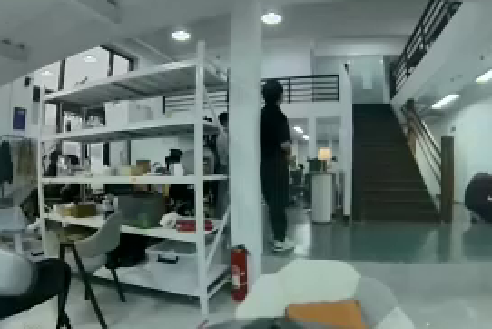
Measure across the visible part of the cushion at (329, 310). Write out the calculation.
Physical size ≈ 35.1 cm
Edges: (290, 303), (362, 316)
Size in the image = √((362 - 290)² + (316 - 303)²) = 73 px
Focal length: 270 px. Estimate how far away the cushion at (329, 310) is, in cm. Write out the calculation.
Distance from the camera = focal length × physical size / size in the image = 270 × 35.1 / 73 = 129.8 cm
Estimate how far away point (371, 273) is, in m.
2.19
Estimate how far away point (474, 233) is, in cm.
294.2
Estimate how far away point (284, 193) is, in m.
2.45
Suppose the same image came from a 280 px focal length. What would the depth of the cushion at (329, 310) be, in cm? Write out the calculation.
Distance from the camera = focal length × physical size / size in the image = 280 × 35.1 / 73 = 134.6 cm
